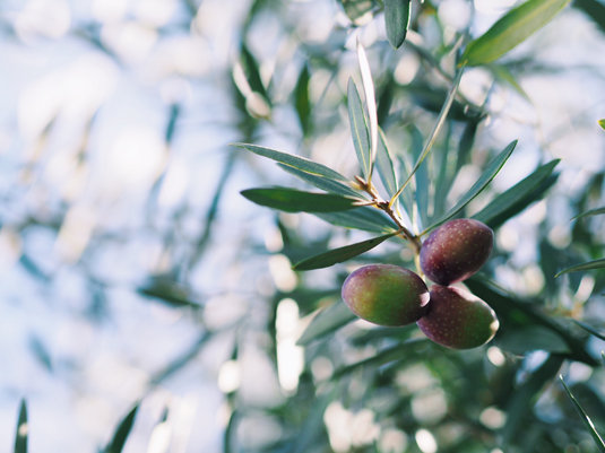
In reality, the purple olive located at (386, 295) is 1.6 cm wide.
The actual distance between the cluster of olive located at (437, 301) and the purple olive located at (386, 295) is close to 2.1 cm.
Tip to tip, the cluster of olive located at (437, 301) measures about 4.1 cm.
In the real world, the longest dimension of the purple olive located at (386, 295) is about 2.3 cm.
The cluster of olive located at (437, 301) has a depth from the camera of 15.0 cm.
